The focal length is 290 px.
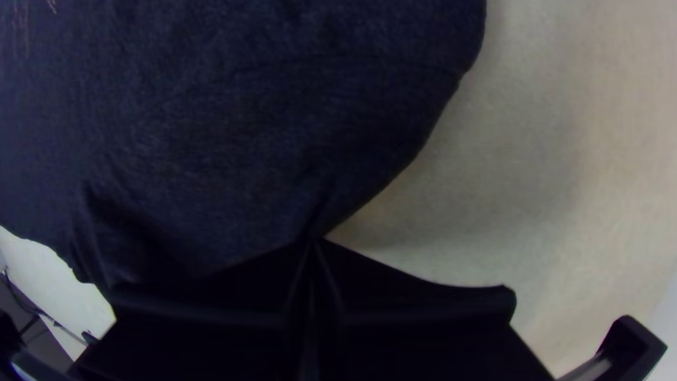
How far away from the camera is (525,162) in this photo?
0.093m

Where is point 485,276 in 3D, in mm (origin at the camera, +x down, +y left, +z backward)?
(39, -66, -115)

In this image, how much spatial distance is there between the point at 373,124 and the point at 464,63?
0.036m

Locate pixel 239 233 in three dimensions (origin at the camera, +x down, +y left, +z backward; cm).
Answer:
(1.8, 3.9, -11.2)

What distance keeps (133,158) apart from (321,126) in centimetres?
8.5

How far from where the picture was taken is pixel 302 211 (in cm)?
10.3

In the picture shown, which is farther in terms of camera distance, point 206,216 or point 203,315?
point 206,216

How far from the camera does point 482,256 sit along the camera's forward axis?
0.363ft

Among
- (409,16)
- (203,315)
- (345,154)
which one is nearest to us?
(203,315)

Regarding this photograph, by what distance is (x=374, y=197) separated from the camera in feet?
0.337

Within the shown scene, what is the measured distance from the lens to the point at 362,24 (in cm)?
7.6

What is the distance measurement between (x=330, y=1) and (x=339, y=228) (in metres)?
0.079

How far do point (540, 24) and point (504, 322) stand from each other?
0.097 m

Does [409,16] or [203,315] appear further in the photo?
[409,16]

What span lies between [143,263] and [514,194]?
0.177 m

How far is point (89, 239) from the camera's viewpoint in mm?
129

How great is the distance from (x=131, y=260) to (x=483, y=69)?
7.20 inches

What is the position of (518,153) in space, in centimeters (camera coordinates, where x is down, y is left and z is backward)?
(-1.2, -6.7, -9.2)

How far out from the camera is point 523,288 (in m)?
0.117

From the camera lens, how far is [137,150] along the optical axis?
100 millimetres

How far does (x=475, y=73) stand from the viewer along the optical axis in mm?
83

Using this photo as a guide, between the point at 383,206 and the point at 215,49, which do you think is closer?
the point at 215,49

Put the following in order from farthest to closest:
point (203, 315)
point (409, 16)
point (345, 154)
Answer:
point (345, 154) → point (409, 16) → point (203, 315)
